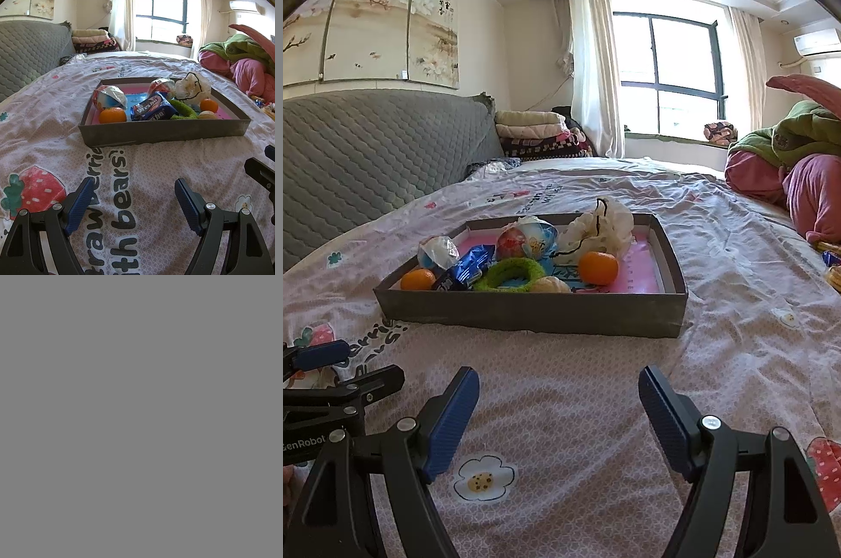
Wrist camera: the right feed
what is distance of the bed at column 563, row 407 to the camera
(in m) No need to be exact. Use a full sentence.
Along the camera's viewing axis, the bed at column 563, row 407 is 0.14 metres out.
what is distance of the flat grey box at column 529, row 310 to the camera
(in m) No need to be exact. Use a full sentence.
Along the camera's viewing axis, the flat grey box at column 529, row 310 is 0.20 metres out.
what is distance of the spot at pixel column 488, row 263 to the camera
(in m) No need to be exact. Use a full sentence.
Along the camera's viewing axis, the spot at pixel column 488, row 263 is 0.25 metres out.
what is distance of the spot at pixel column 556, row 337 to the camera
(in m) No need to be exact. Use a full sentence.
Along the camera's viewing axis, the spot at pixel column 556, row 337 is 0.20 metres out.
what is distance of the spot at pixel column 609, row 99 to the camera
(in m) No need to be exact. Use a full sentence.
Along the camera's viewing axis, the spot at pixel column 609, row 99 is 2.16 metres out.
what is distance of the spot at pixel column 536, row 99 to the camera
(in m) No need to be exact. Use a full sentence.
Along the camera's viewing axis, the spot at pixel column 536, row 99 is 2.33 metres out.
